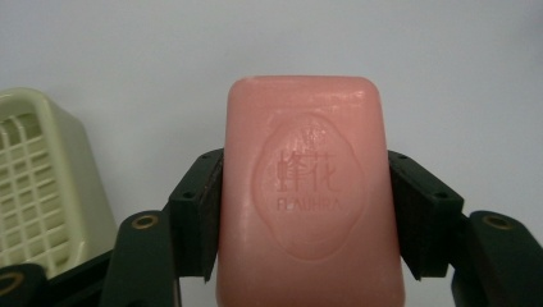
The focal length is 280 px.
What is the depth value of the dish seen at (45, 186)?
approx. 15.0 centimeters
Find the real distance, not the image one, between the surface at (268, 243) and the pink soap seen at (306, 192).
approx. 1.7 centimeters
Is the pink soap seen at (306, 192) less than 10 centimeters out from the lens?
yes
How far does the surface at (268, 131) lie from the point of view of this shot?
approx. 8.2 centimeters
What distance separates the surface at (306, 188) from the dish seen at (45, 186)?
approx. 15.2 centimeters
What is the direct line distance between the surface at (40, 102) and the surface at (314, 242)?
approx. 16.9 centimeters
